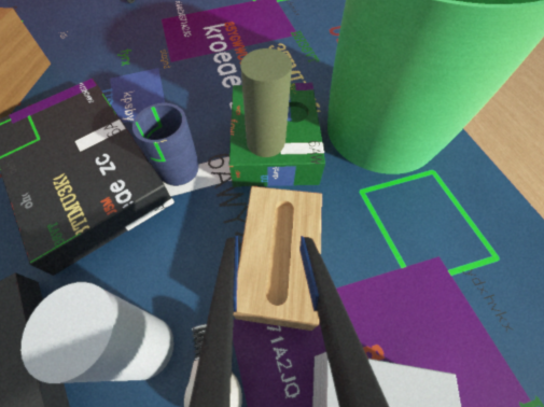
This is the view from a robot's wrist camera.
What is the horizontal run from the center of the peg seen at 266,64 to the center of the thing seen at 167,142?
about 6 cm
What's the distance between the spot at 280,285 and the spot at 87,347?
about 9 cm
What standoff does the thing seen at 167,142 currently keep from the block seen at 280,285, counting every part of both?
about 5 cm
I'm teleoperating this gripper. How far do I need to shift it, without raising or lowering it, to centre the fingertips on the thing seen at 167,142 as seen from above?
about 10 cm
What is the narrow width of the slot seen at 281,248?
about 1 cm
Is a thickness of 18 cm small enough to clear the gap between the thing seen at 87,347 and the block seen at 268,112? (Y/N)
N
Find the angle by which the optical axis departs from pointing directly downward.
about 28 deg
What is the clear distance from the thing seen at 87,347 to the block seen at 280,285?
about 3 cm
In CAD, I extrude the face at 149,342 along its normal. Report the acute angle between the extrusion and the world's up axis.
about 90 deg
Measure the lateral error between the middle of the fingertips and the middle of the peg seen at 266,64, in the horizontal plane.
about 8 cm
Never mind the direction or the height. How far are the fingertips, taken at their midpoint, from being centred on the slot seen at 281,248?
about 1 cm
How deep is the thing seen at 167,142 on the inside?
about 4 cm
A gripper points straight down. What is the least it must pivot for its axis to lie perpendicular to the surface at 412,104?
about 88 deg
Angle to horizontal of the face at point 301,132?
about 0 deg
